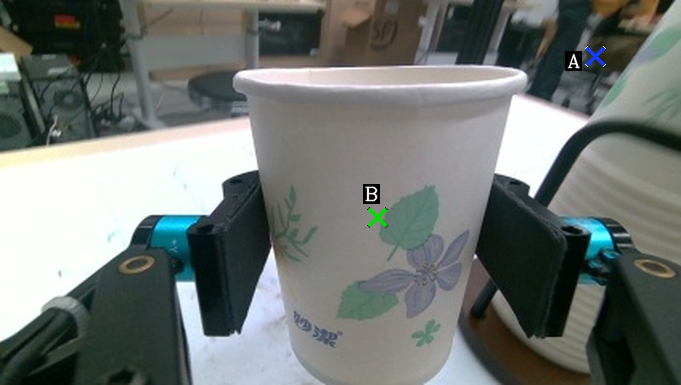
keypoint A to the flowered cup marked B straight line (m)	3.5
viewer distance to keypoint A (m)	2.7
